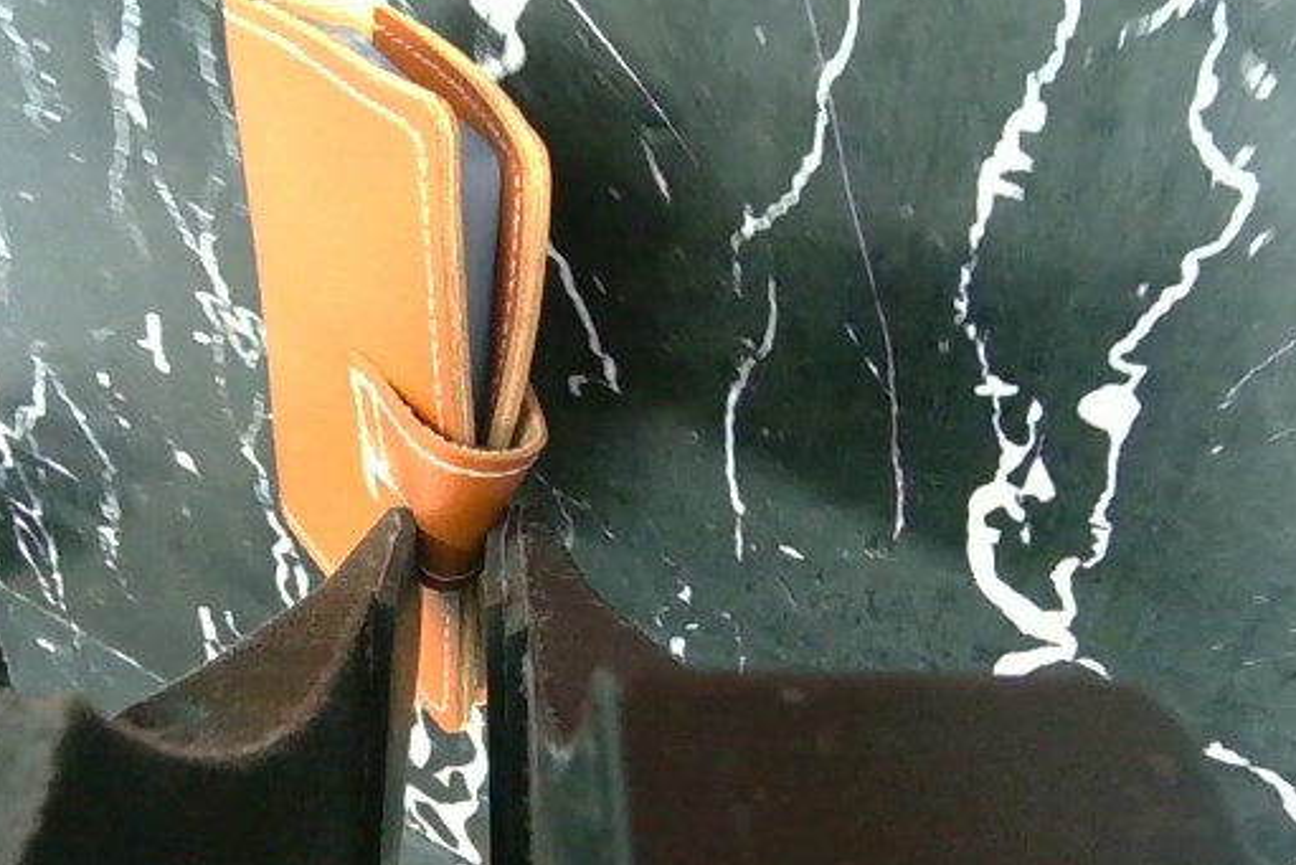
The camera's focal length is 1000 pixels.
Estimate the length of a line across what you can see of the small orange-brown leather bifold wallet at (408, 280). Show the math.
True span ≈ 10.7 cm
Endpoints: (376, 5), (461, 726)
Span in pixels = √((461 − 376)² + (726 − 5)²) = 726 px
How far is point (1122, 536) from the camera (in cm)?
14.5
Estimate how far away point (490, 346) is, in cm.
12.9
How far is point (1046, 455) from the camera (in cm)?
14.7
